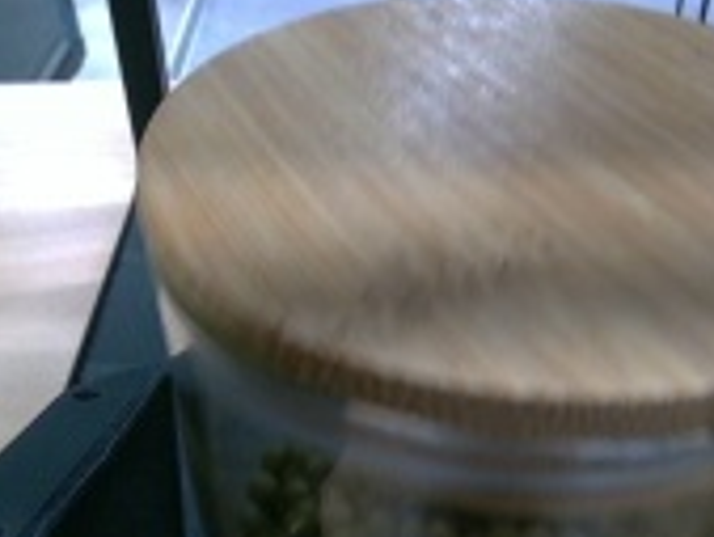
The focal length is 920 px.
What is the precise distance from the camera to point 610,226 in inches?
2.30

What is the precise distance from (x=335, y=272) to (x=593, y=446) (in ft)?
0.059

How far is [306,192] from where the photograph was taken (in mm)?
62

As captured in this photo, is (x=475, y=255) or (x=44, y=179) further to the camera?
(x=44, y=179)

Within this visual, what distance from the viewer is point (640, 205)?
2.38 inches

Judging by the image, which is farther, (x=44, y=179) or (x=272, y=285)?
(x=44, y=179)

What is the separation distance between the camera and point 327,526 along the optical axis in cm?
6.1

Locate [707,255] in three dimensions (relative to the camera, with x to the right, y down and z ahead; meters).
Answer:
(0.022, -0.001, 0.057)

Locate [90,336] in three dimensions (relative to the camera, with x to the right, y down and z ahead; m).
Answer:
(-0.055, 0.014, 0.194)

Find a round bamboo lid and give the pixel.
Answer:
[538, 192]

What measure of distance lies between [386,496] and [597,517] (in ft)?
0.042

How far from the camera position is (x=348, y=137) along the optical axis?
0.239 feet

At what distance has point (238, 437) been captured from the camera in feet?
0.203

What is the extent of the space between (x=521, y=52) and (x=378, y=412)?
1.64 inches

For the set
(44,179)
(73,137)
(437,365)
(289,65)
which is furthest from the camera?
(73,137)

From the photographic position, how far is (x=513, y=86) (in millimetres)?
75

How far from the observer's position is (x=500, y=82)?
75 millimetres
